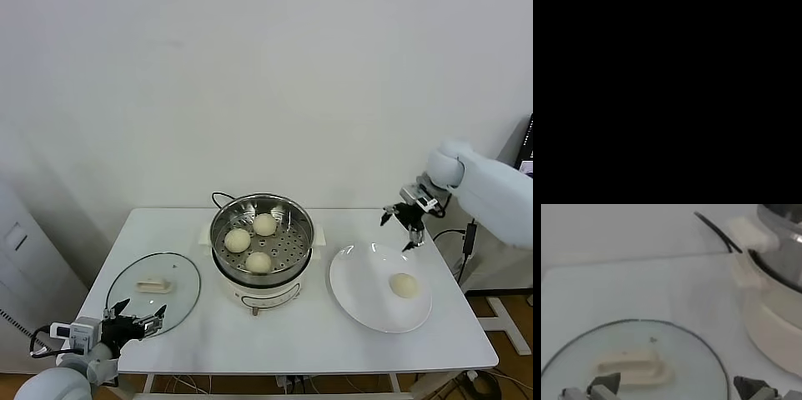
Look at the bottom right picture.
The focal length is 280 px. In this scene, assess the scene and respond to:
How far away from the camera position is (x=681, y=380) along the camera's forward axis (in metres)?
0.412

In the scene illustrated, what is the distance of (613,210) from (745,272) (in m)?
0.347

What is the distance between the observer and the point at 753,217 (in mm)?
390

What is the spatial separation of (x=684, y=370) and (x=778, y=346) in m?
0.142

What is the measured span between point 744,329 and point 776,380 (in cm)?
11.1

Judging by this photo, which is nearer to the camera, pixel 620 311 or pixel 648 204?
pixel 620 311

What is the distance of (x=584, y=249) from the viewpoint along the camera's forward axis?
65.0cm

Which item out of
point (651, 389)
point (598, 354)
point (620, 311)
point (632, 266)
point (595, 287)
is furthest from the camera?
point (632, 266)

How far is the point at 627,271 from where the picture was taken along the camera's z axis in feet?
2.133

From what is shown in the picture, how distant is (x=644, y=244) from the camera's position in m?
0.664

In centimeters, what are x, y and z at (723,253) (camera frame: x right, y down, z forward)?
(13.0, -12.1, 71.4)

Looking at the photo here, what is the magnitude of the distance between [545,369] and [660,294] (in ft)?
0.857

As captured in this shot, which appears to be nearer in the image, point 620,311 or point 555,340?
point 555,340

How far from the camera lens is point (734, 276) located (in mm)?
406

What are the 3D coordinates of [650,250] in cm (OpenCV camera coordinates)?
(-5.2, -12.2, 67.6)

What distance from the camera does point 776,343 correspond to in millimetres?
410

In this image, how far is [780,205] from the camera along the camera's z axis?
0.450 meters

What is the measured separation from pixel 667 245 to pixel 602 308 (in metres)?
0.234

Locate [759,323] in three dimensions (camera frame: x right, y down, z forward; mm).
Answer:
(133, 33, 430)

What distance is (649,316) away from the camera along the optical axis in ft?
1.724

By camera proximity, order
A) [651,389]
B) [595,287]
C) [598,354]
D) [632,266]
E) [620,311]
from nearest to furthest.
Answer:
1. [651,389]
2. [598,354]
3. [620,311]
4. [595,287]
5. [632,266]

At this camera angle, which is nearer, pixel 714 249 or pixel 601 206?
pixel 601 206

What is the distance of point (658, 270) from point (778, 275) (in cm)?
33.6
